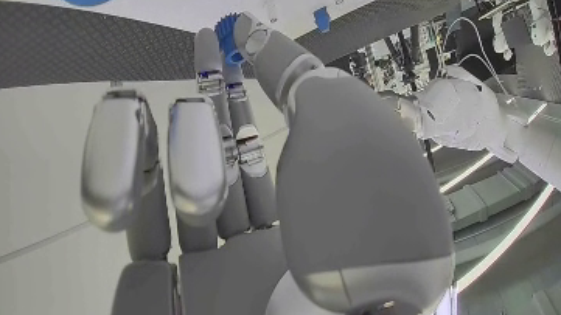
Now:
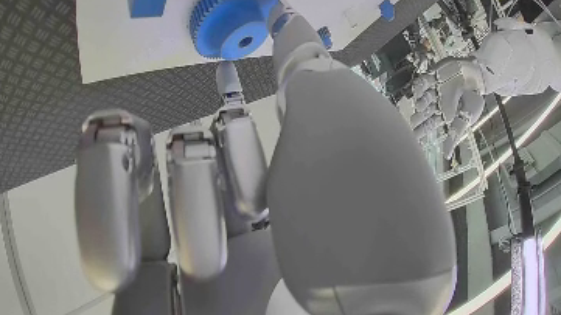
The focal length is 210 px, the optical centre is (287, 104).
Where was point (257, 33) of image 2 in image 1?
out of view
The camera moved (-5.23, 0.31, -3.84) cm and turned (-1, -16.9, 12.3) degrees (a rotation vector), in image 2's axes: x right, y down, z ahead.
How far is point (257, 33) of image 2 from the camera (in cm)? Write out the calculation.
Match in image 1: out of view, so can't triangulate
Depth by eye ≈ 12.9 cm
